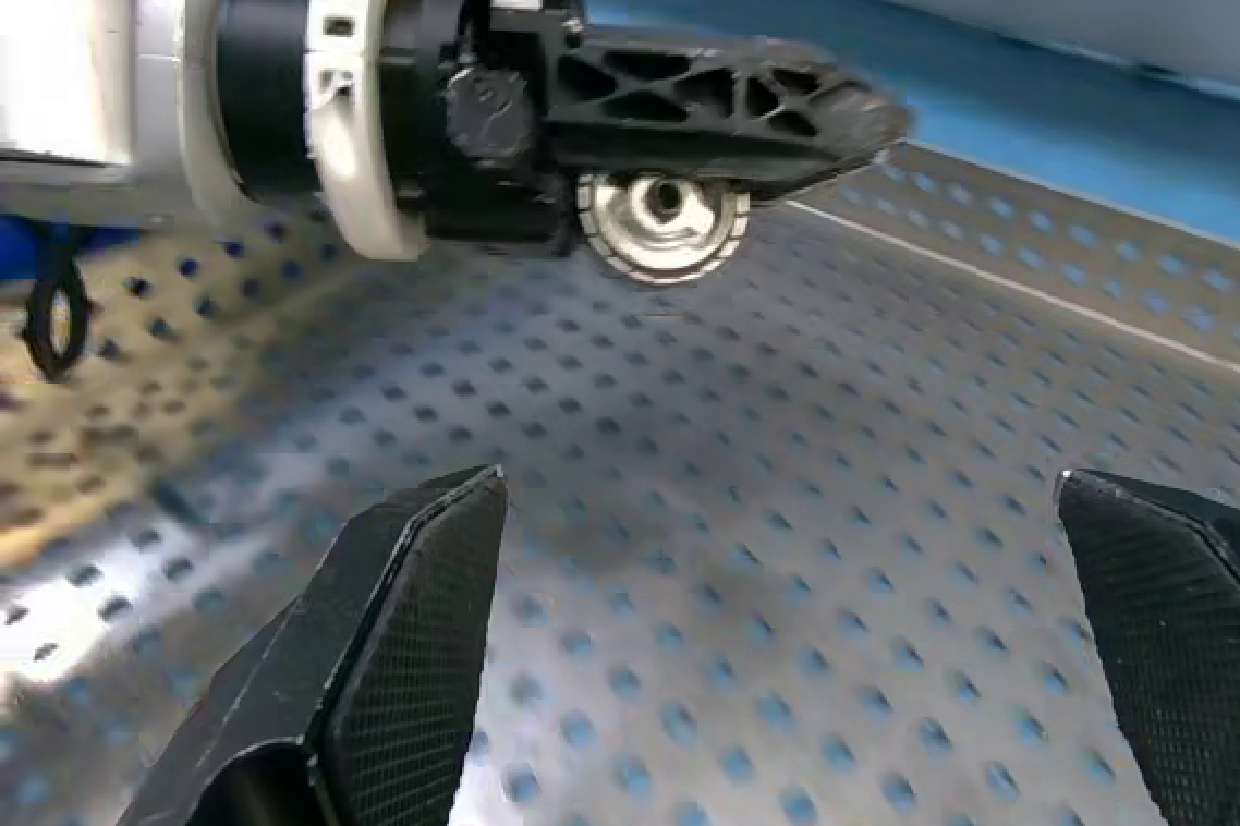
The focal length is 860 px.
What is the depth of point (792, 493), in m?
0.238
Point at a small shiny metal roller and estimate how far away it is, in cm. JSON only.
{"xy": [665, 216], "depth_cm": 17.1}
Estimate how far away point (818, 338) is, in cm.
29.1
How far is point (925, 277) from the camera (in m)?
0.321
